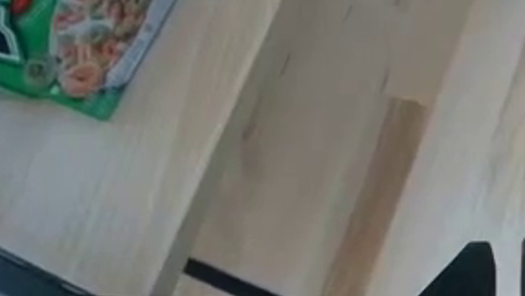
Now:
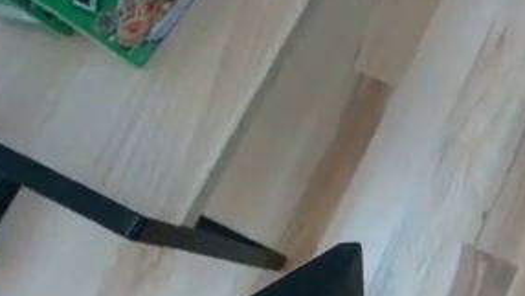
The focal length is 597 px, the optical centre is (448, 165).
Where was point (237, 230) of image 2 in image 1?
[278, 294]
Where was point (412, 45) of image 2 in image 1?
[445, 55]
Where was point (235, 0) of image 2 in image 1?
[199, 27]
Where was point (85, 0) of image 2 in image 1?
[3, 49]
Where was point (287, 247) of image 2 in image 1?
out of view
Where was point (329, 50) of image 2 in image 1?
[357, 77]
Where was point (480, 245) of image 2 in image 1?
out of view
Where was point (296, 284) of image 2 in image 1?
on the gripper
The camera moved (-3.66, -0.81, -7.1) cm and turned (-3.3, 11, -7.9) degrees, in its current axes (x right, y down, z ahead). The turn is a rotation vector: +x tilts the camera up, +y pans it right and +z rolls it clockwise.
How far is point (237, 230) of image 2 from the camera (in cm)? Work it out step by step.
Match in image 1: (278, 294)
Lens distortion: small
Without the rotation = (278, 294) rotated by (3.3, -11, 7.9) degrees = (133, 233)
Parallax in x = 133 - 237 = -104 px
Pixels from centre = 133 - 448 = -315 px
Depth = (focal length · move right - pixels from centre · move ahead) / parallax = (597 · (-3.66) - (-315) · (-7.1)) / (-104) = (-2185.02 - 2236.5) / (-104) = -4421.52 / (-104) = 42.5 cm
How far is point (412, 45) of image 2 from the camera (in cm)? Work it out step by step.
Match in image 1: (445, 55)
Lens distortion: small
Without the rotation = (445, 55) rotated by (3.3, -11, 7.9) degrees = (347, 9)
Parallax in x = 347 - 412 = -65 px
Pixels from centre = 347 - 448 = -101 px
Depth = (focal length · move right - pixels from centre · move ahead) / parallax = (597 · (-3.66) - (-101) · (-7.1)) / (-65) = (-2185.02 - 717.1) / (-65) = -2902.12 / (-65) = 44.6 cm
